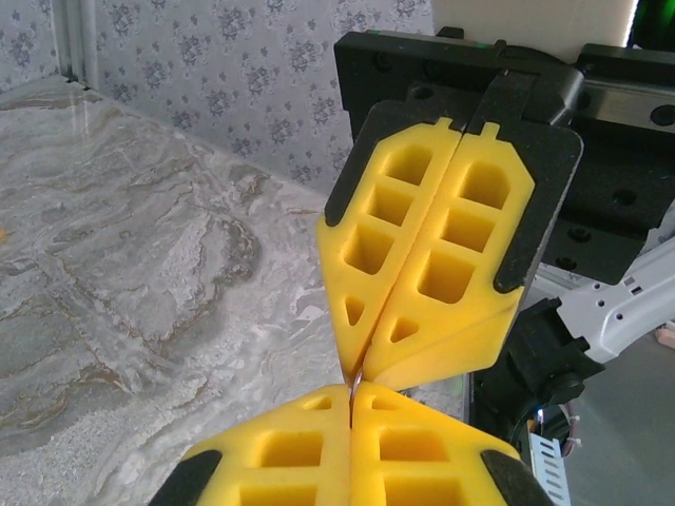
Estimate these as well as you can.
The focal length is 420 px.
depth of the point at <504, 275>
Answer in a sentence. The point at <504, 275> sits about 86 mm away.
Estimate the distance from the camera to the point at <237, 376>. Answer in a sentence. Its depth is about 407 mm.
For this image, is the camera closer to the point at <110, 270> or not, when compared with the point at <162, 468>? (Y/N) N.
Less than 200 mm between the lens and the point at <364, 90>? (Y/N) Y.
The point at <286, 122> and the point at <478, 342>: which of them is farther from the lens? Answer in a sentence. My answer is the point at <286, 122>.
